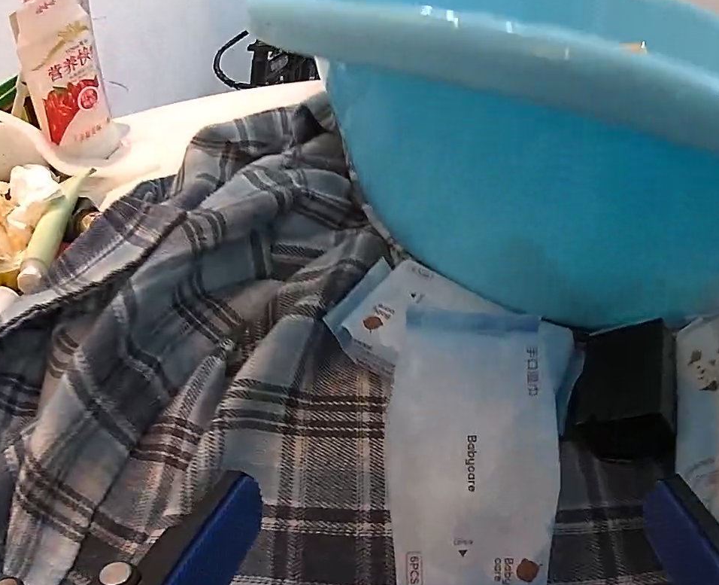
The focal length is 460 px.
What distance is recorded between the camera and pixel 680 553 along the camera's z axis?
0.069 m

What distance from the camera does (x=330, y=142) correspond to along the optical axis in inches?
10.18

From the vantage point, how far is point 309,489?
5.61 inches

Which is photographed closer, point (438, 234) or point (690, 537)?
point (690, 537)

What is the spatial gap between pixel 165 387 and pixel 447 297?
4.38 inches

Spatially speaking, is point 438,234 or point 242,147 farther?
point 242,147

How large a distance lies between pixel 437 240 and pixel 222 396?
95 mm

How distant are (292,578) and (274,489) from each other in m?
0.031

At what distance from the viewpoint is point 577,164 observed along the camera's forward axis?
0.096 meters

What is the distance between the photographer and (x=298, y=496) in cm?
14.1

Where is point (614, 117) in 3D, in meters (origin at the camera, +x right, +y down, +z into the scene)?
(0.041, -0.031, 0.065)

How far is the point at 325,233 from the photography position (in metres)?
0.218

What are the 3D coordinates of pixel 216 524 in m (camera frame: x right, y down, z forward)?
(-0.032, 0.047, 0.086)

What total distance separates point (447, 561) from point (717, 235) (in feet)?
0.370

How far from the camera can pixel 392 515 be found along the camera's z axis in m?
0.109

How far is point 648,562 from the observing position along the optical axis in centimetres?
10.6

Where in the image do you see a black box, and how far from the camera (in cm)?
(619,397), 12.6 cm

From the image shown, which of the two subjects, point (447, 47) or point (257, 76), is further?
point (257, 76)

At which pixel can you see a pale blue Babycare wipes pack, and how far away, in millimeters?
(477, 465), 110 millimeters

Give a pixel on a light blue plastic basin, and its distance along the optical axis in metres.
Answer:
[570,157], 0.096 metres
